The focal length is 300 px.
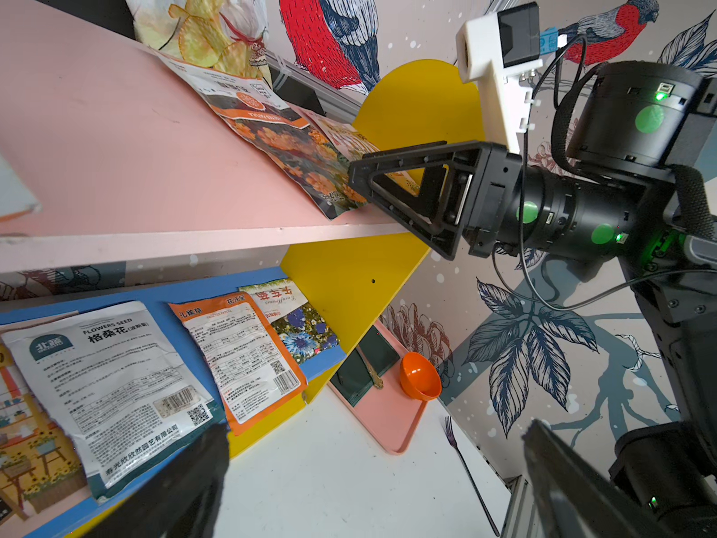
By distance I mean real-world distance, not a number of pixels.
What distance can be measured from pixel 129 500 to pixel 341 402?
1.890 ft

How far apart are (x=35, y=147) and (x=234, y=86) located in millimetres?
175

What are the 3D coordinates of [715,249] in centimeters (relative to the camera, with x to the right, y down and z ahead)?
(22.2, -1.1, 17.2)

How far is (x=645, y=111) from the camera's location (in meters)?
0.17

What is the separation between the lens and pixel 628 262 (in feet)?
0.68

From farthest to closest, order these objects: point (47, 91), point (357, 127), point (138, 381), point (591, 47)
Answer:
point (591, 47)
point (357, 127)
point (138, 381)
point (47, 91)

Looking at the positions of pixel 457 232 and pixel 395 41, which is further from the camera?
pixel 395 41

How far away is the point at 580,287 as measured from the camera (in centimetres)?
61.9

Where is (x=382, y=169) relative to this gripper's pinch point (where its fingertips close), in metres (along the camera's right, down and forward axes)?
(0.009, -0.105, 0.087)

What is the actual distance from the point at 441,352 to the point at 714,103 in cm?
74.2

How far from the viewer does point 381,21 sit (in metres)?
0.54

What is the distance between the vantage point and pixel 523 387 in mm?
712

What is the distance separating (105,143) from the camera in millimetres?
132

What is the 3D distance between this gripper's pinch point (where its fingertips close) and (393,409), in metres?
0.62

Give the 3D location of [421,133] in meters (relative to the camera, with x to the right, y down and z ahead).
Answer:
(0.081, -0.161, 0.376)

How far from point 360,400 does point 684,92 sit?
0.61 meters

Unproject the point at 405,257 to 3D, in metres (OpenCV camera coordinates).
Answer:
(0.066, -0.015, 0.413)

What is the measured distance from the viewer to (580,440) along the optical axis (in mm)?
648

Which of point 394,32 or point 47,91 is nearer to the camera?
point 47,91

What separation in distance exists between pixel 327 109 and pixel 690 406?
1.869 feet

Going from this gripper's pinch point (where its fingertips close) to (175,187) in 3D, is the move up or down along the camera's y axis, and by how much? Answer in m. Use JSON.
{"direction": "up", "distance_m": 0.082}

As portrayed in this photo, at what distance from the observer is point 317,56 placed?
1.707 ft

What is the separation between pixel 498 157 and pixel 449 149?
27mm

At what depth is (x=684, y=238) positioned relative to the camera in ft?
0.58

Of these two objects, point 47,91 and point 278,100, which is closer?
point 47,91

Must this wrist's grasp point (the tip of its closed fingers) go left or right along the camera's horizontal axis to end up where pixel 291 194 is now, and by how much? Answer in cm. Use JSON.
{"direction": "left", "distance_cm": 4.7}

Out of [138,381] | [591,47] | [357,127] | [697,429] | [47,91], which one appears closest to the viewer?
[47,91]
